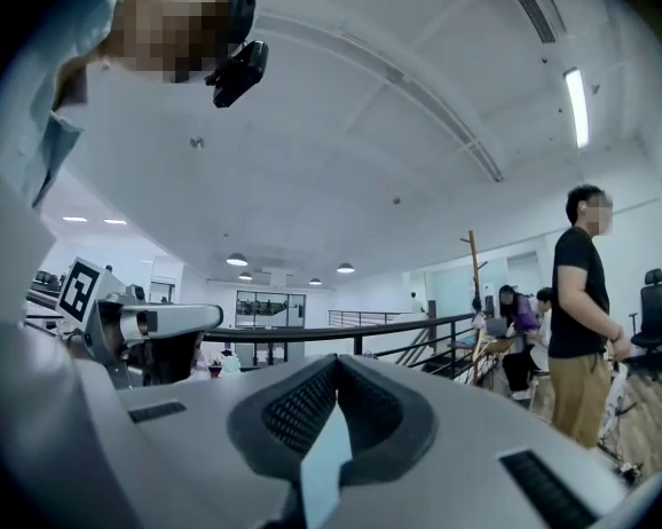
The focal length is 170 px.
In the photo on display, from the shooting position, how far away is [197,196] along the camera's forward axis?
333.8 cm

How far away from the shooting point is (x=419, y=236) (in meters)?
4.052

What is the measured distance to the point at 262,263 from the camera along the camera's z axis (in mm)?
6614

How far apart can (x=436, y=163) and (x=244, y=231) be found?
5.224m

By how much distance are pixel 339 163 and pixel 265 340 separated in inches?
120.68

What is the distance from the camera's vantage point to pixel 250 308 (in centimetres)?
664.6

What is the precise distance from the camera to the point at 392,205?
4.027 metres

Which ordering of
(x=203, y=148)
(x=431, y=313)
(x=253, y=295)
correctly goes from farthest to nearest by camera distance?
(x=253, y=295), (x=431, y=313), (x=203, y=148)

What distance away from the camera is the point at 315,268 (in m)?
7.211

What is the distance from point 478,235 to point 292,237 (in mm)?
4970

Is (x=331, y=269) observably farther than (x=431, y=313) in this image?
Yes

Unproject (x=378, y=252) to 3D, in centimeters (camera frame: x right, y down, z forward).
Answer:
(149.0, -38.2, 528.7)

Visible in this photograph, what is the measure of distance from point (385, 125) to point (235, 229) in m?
4.709

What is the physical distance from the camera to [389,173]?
302.7 cm

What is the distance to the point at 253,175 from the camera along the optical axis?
3132 millimetres

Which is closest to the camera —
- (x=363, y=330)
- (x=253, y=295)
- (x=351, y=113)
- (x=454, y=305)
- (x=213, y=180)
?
(x=363, y=330)

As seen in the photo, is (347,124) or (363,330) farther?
(347,124)

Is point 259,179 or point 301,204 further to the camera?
point 301,204

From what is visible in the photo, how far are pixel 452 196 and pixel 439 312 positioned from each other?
3673 millimetres

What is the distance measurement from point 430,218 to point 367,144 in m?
2.408

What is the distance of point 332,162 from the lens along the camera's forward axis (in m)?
2.869

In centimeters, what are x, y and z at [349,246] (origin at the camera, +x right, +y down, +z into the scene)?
(68.0, -64.3, 618.0)

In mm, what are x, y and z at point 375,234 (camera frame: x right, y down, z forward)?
(1406, -979, 5377)
